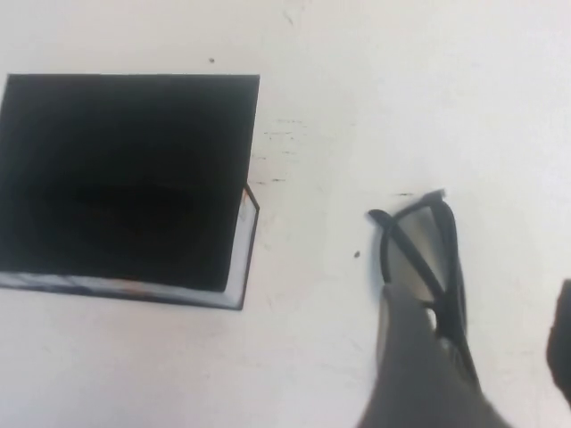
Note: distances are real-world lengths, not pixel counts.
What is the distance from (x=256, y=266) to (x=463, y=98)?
0.166 meters

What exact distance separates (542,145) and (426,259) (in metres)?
0.096

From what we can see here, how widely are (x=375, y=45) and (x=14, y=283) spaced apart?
0.281m

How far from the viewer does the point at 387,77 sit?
0.356m

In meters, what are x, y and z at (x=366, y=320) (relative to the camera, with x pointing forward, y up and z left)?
(0.301, -0.053, -0.046)

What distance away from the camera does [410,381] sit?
0.251 feet

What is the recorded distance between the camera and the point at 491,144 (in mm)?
325

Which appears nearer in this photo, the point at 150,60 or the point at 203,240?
the point at 203,240

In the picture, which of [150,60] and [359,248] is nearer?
[359,248]

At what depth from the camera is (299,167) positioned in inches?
13.61

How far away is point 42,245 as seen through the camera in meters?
0.315

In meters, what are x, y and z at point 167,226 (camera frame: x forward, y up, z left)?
(0.302, -0.001, 0.065)

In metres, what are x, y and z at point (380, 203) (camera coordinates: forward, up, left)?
(0.325, 0.013, -0.058)

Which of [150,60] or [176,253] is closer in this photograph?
[176,253]

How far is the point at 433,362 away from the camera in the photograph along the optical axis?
82 millimetres

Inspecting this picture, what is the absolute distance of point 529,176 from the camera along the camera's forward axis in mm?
313

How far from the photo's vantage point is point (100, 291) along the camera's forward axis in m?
0.329

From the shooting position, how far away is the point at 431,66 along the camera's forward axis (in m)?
0.353

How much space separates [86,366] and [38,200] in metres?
0.103

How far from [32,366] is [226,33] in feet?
0.852

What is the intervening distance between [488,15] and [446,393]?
34.5 centimetres
